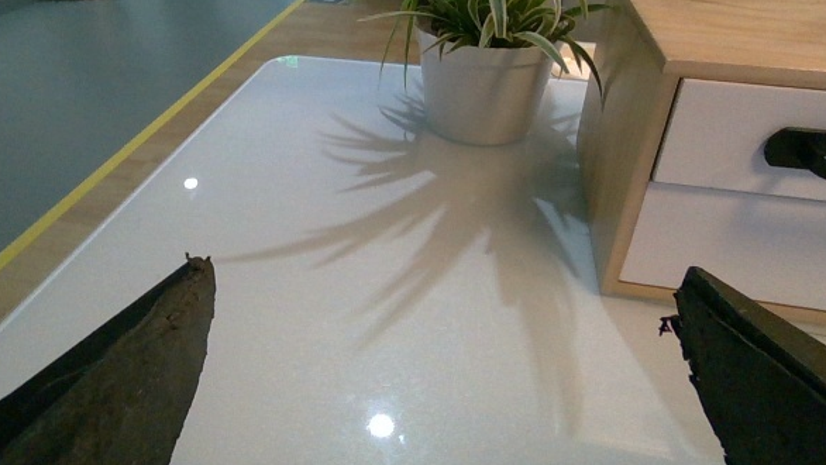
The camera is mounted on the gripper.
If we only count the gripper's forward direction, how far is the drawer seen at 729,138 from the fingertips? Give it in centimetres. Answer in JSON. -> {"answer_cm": 25.3}
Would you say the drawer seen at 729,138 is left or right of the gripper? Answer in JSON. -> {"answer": "right"}
